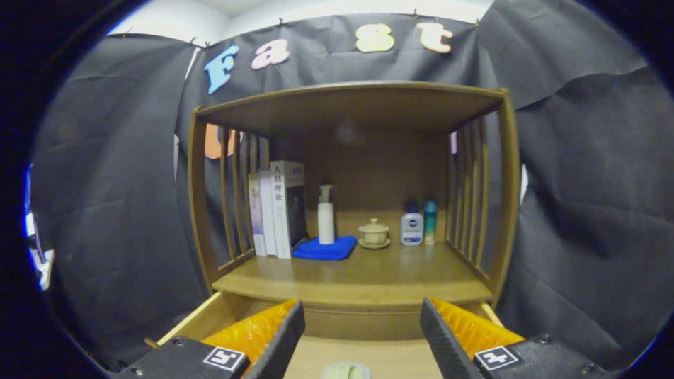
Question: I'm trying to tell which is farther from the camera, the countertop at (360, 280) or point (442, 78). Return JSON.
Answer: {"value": "point (442, 78)"}

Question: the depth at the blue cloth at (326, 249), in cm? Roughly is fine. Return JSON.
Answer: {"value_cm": 57}

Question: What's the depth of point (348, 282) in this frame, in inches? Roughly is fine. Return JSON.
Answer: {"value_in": 15}

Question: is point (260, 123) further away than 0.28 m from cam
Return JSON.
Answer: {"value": true}

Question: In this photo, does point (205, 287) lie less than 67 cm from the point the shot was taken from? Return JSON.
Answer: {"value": false}

